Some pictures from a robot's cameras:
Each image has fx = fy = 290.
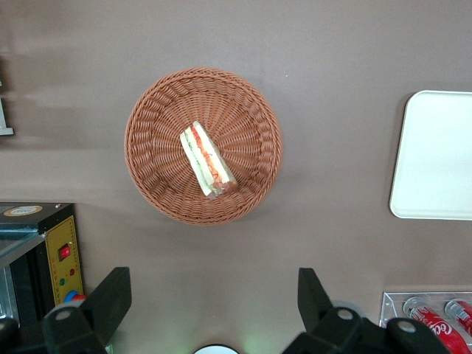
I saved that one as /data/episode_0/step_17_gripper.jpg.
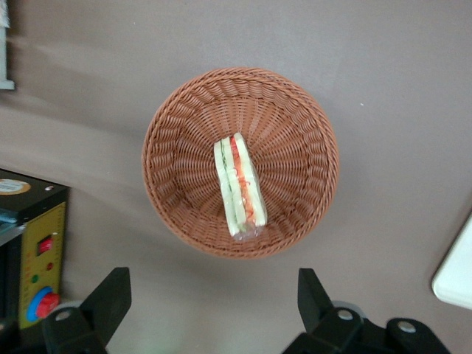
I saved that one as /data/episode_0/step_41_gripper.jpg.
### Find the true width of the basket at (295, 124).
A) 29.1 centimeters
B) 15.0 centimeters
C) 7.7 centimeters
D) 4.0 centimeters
A

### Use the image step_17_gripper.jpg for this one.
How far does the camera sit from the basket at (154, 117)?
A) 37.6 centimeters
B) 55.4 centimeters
B

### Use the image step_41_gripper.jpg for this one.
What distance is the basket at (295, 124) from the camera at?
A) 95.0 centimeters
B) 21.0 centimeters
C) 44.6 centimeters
C

